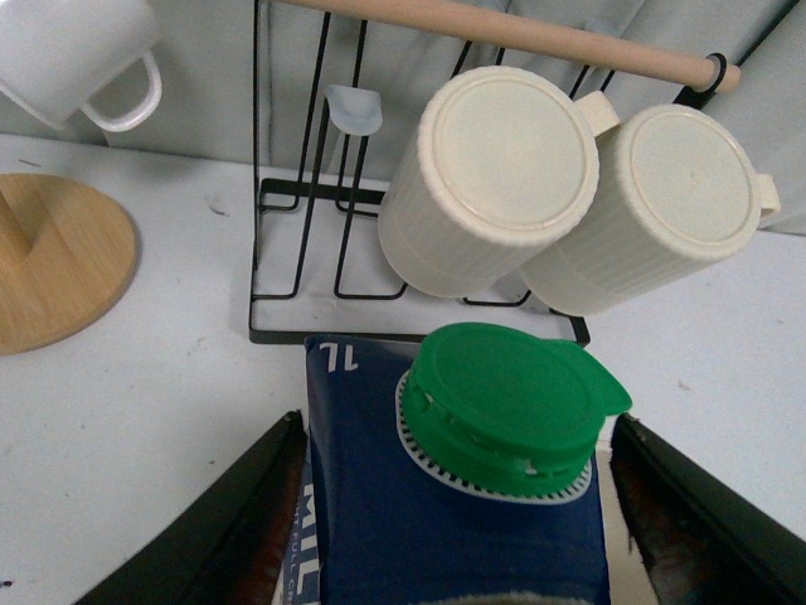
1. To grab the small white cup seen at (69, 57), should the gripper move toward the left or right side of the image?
left
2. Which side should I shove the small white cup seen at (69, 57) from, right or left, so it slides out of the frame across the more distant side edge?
left
